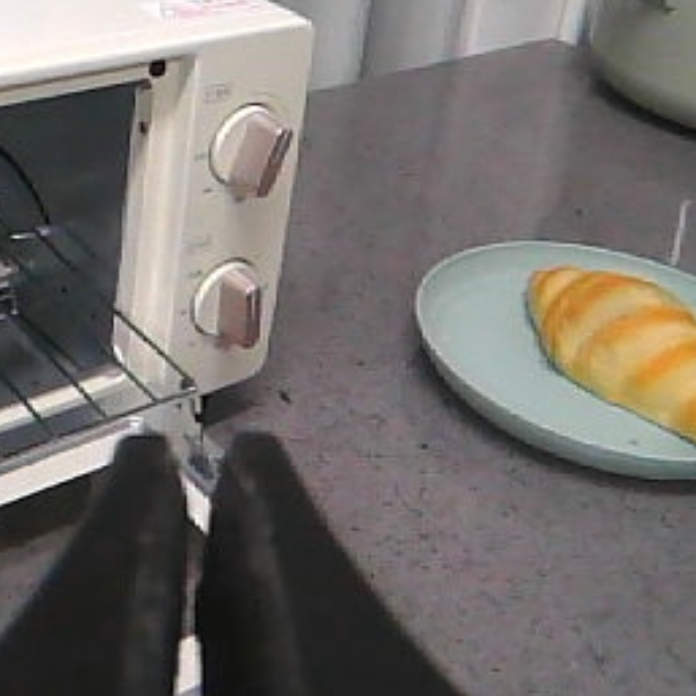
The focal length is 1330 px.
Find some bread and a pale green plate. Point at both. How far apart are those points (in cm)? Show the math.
Bread: at (616, 329), depth ≈ 66.9 cm
Pale green plate: at (469, 301), depth ≈ 71.9 cm
Difference across the image ≈ 6.3 cm
Depth difference = 71.9 - 66.9 = 5.0 cm
Straight-line distance = √(difference across the image² + depth difference²) = √(6.3² + 5.0²) = 8.0 cm
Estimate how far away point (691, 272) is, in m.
0.803
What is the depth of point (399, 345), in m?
0.699
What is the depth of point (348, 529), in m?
0.567
